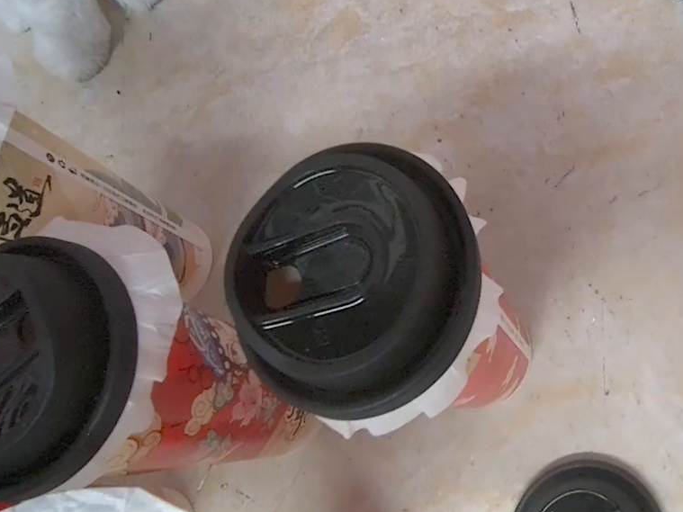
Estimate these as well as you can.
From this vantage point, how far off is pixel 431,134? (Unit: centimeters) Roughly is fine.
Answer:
Depth: 43 cm.
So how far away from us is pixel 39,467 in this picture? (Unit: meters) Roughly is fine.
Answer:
About 0.25 m.
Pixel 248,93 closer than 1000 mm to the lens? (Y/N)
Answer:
Y.
